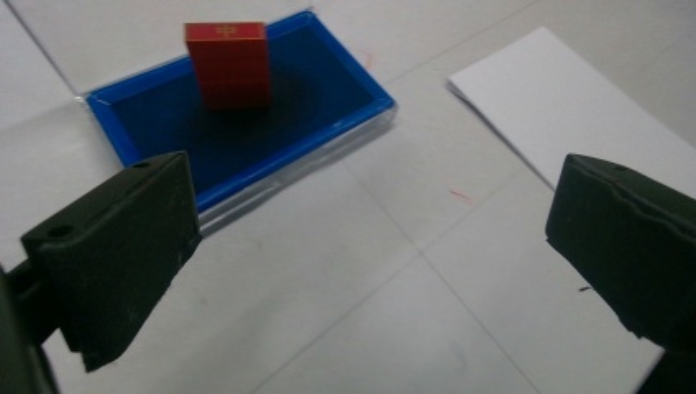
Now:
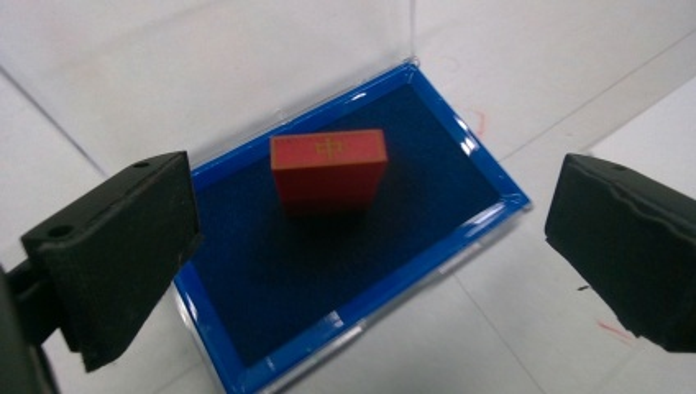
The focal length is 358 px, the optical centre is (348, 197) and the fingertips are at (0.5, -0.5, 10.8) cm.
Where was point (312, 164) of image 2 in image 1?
[213, 40]
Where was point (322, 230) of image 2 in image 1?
[235, 120]
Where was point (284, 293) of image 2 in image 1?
[204, 159]
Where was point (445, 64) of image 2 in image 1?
[343, 20]
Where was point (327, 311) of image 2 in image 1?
[237, 171]
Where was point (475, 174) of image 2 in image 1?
[356, 86]
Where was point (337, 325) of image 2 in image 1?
[245, 179]
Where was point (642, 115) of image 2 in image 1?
[489, 57]
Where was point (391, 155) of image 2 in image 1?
[291, 71]
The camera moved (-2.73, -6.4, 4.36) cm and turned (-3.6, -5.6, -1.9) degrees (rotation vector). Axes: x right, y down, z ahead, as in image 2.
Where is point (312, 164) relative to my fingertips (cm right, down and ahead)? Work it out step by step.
In image 1: (213, 40)
Lens distortion: small
Corrected for the turn = (213, 40) rotated by (3.6, 5.6, 1.9) degrees = (254, 14)
Shift in y = 14 - 164 = -150 px
Pixels from centre = 14 - 197 = -183 px
Depth = (focal length · move down - pixels from centre · move ahead) / shift = (358 · (-6.4) - (-183) · 4.36) / (-150) = (-2291.2 - (-797.88)) / (-150) = -1493.32 / (-150) = 10.0 cm
Right of the camera = (x - centre x) · depth / focal length = (312 - 348) · 10.0 / 358 = -1.0 cm
Down from the camera = (y - centre y) · depth / focal length = (164 - 197) · 10.0 / 358 = -0.9 cm
From the fingertips = (right, down, depth) - fingertips = (-1.0, -0.9, 10.0) - (0.5, -0.5, 10.8) = (-1.5, -0.4, -0.8) cm
Is that point where the fingertips would close? yes
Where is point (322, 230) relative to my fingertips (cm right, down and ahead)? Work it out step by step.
In image 1: (235, 120)
Lens distortion: small
Corrected for the turn = (235, 120) rotated by (3.6, 5.6, 1.9) degrees = (274, 95)
Shift in y = 95 - 230 = -135 px
Pixels from centre = 95 - 197 = -102 px
Depth = (focal length · move down - pixels from centre · move ahead) / shift = (358 · (-6.4) - (-102) · 4.36) / (-135) = (-2291.2 - (-444.72)) / (-135) = -1846.48 / (-135) = 13.7 cm
Right of the camera = (x - centre x) · depth / focal length = (322 - 348) · 13.7 / 358 = -1.0 cm
Down from the camera = (y - centre y) · depth / focal length = (230 - 197) · 13.7 / 358 = 1.3 cm
From the fingertips = (right, down, depth) - fingertips = (-1.0, 1.3, 13.7) - (0.5, -0.5, 10.8) = (-1.5, 1.8, 2.9) cm
Is that point where the fingertips would close? no
